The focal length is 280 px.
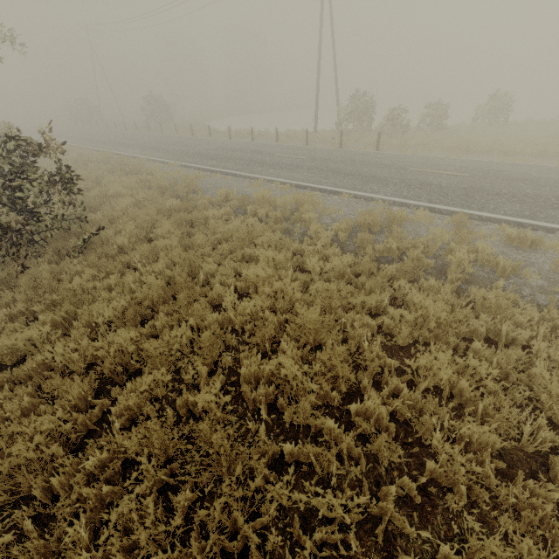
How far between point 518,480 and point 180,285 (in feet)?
18.3

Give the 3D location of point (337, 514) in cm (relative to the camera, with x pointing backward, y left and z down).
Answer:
(-251, -52, 212)

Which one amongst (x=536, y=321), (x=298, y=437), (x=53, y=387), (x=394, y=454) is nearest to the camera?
(x=394, y=454)

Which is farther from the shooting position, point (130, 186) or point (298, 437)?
point (130, 186)

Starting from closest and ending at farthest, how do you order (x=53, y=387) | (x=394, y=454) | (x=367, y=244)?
(x=394, y=454), (x=53, y=387), (x=367, y=244)

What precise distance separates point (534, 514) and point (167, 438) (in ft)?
12.1

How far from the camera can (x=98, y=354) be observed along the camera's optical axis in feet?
14.1

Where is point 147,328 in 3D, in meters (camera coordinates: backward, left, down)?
(-4.84, 2.29, 0.85)

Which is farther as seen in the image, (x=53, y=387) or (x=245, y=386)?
(x=53, y=387)

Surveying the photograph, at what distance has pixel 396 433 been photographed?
3424 millimetres

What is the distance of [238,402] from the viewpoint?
387cm

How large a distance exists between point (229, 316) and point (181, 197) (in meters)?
7.81

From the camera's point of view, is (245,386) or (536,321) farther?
(536,321)

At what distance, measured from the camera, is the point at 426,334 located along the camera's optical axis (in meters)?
4.36

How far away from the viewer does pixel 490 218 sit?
305 inches

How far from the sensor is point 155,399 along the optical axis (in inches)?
156

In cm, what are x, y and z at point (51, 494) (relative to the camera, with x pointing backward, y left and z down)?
(-305, 249, 235)

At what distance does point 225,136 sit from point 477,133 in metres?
19.1

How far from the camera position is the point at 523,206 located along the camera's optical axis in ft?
26.4

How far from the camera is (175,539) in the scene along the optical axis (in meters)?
2.63

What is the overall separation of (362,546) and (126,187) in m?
13.1

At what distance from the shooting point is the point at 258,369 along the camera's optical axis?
386 centimetres
